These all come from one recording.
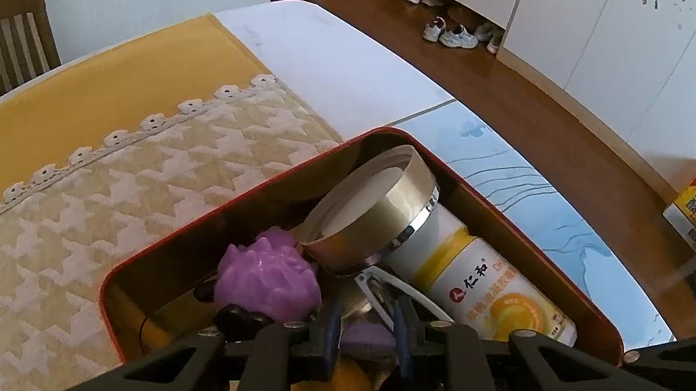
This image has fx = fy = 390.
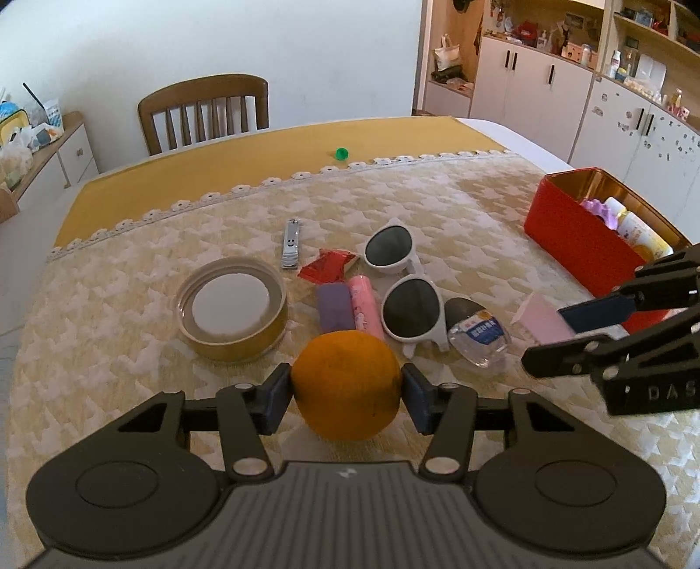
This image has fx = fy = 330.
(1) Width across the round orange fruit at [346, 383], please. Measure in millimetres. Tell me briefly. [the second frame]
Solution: Looks like 46 millimetres.
